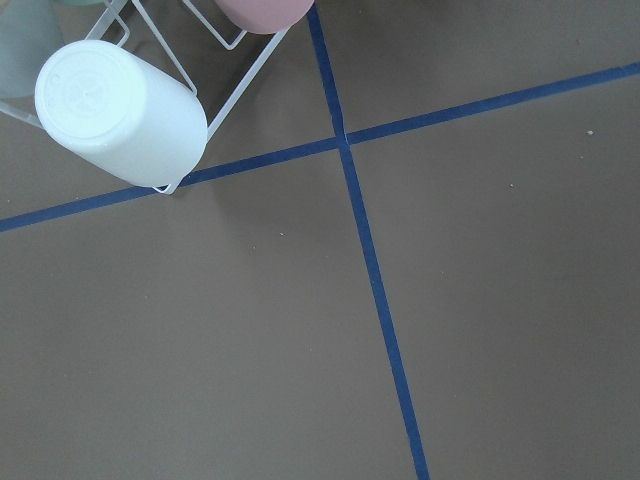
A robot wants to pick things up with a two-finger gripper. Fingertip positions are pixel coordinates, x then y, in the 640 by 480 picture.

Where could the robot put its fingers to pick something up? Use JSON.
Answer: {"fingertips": [[87, 182], [160, 50]]}

